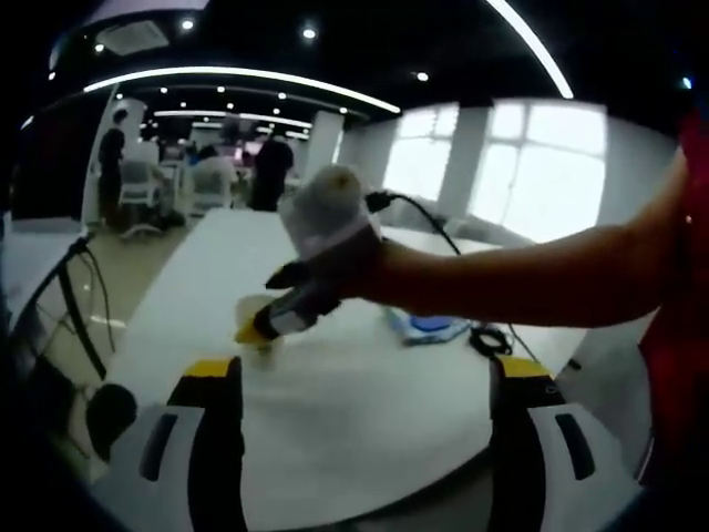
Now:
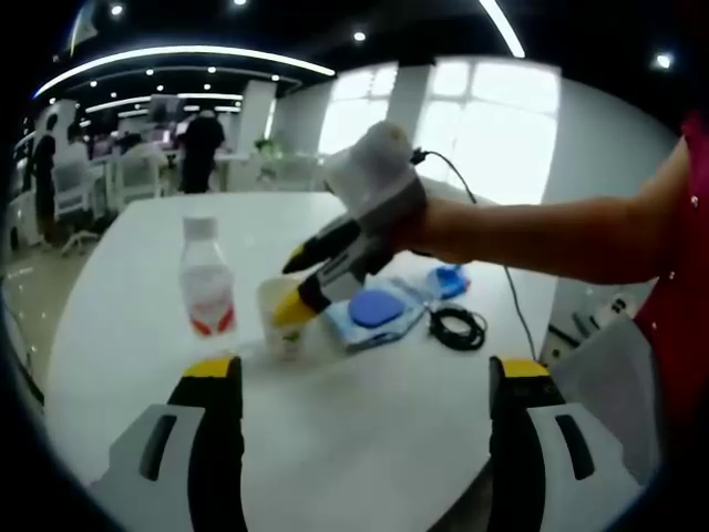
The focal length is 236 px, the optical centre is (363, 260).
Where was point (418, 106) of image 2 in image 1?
[478, 148]
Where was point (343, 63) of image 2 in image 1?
[408, 102]
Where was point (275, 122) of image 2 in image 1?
[342, 153]
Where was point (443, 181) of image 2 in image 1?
[499, 223]
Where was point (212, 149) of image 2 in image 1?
[283, 172]
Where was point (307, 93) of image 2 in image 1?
[374, 128]
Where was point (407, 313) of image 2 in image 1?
[452, 326]
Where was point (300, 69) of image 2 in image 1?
[367, 104]
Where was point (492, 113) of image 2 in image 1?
[546, 156]
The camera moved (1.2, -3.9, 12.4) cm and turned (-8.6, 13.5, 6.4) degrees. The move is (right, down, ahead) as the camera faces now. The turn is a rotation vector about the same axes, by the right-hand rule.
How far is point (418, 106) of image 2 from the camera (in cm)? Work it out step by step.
Match in image 1: (478, 148)
Lens distortion: too large to triangulate
Estimated depth: about 265.3 cm
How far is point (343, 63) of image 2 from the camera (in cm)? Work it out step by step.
Match in image 1: (408, 102)
Lens distortion: too large to triangulate
Estimated depth: about 345.2 cm
